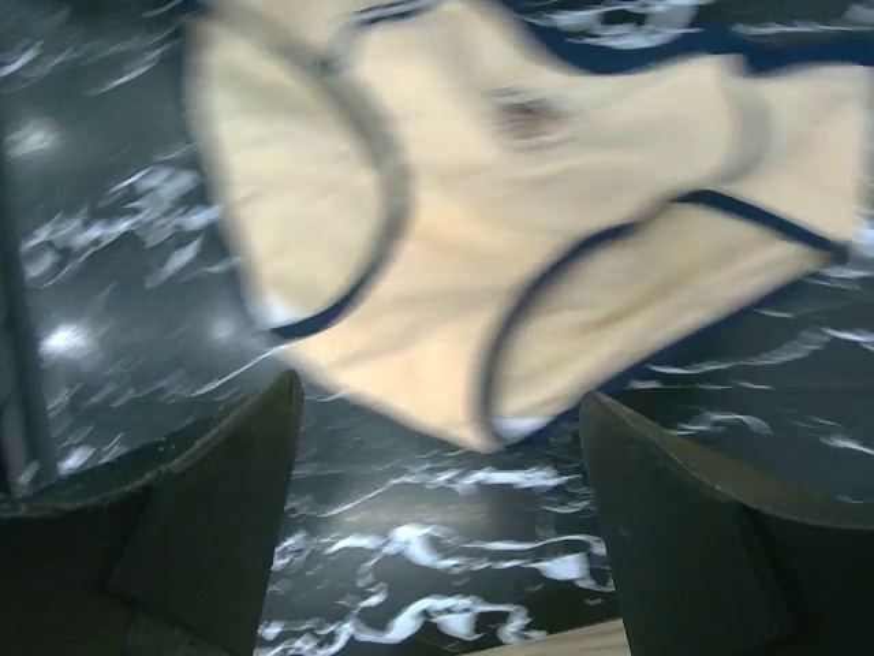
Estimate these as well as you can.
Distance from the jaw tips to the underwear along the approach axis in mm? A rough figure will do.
113mm
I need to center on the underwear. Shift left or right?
right
